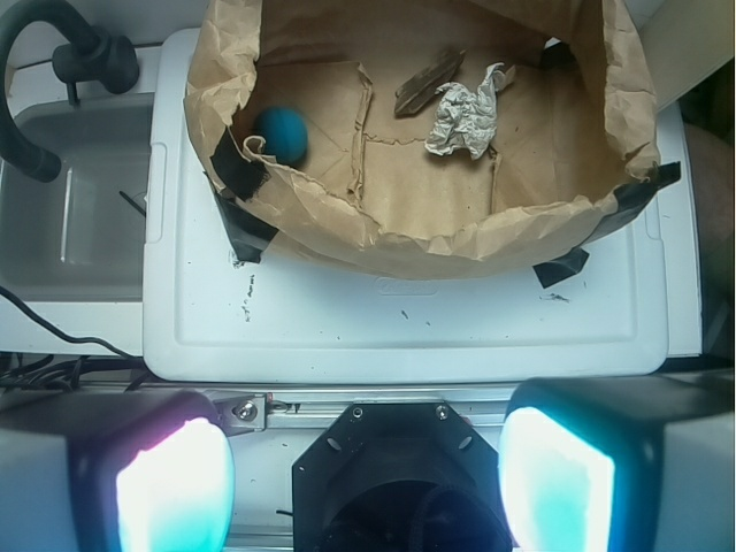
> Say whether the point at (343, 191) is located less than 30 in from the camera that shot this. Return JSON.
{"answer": true}
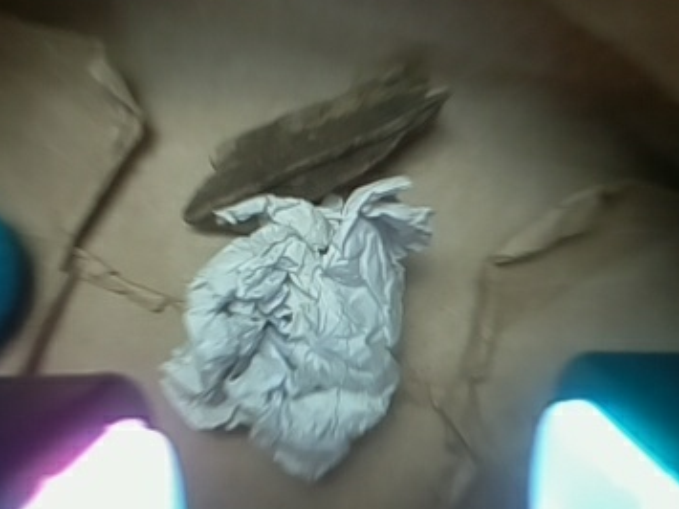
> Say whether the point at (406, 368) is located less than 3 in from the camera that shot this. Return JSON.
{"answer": false}
